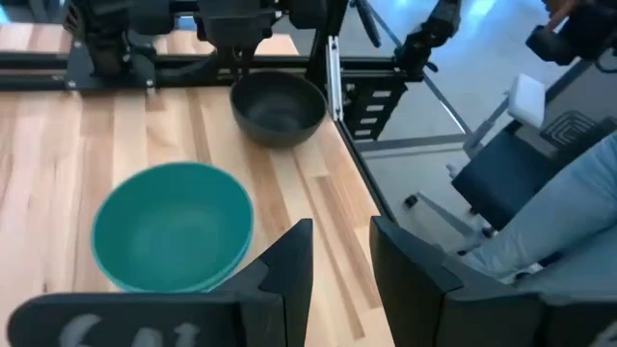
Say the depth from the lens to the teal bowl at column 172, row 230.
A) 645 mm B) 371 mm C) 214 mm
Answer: B
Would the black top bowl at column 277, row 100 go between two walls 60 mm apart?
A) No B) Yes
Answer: A
